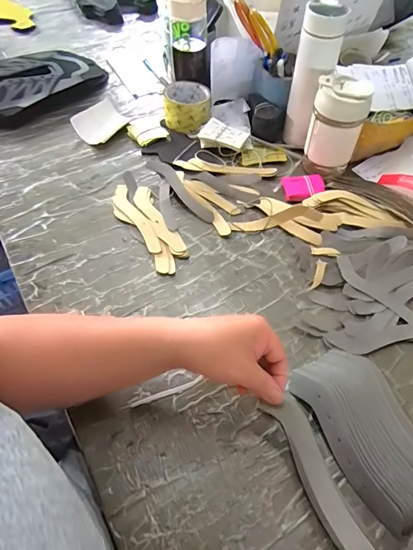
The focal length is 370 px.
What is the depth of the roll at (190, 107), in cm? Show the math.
Edge pixels: (187, 81), (187, 134)
Actual span ≈ 10.3 cm
Apparent span = 134 - 81 = 53 px
Depth = focal length · actual span / apparent span = 370 · 10.3 / 53 = 71.9 cm
